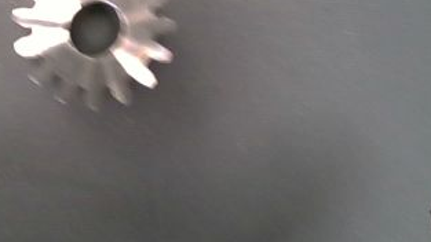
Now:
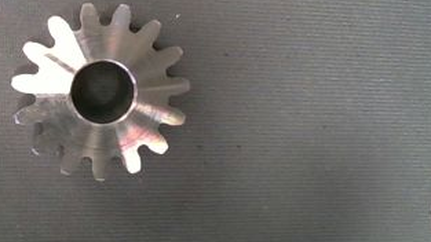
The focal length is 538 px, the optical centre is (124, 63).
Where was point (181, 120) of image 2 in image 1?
[166, 56]
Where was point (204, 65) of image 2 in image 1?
[188, 15]
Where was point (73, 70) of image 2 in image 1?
[68, 9]
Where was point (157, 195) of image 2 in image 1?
[144, 134]
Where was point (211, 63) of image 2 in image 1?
[194, 14]
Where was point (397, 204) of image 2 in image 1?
[362, 147]
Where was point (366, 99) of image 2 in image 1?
[335, 51]
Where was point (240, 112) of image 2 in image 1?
[220, 59]
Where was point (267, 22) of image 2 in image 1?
out of view
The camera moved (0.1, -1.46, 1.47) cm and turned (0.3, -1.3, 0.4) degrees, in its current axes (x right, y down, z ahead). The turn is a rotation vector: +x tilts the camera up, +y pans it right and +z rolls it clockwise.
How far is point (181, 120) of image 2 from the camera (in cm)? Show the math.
Match in image 1: (166, 56)
Lens distortion: small
With the camera's turn undone = (166, 56) rotated by (-0.3, 1.3, -0.4) degrees = (178, 58)
Shift in y = 58 - 120 = -62 px
Pixels from centre = 58 - 63 = -5 px
Depth = (focal length × move down - pixels from centre × move ahead) / shift = (538 × (-1.46) - (-5) × 1.47) / (-62) = (-785.48 - (-7.35)) / (-62) = -778.13 / (-62) = 12.6 cm
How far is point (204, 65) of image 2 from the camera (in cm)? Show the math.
Match in image 1: (188, 15)
Lens distortion: small
With the camera's turn undone = (188, 15) rotated by (-0.3, 1.3, -0.4) degrees = (200, 17)
Shift in y = 17 - 65 = -48 px
Pixels from centre = 17 - 63 = -46 px
Depth = (focal length × move down - pixels from centre × move ahead) / shift = (538 × (-1.46) - (-46) × 1.47) / (-48) = (-785.48 - (-67.62)) / (-48) = -717.86 / (-48) = 15.0 cm
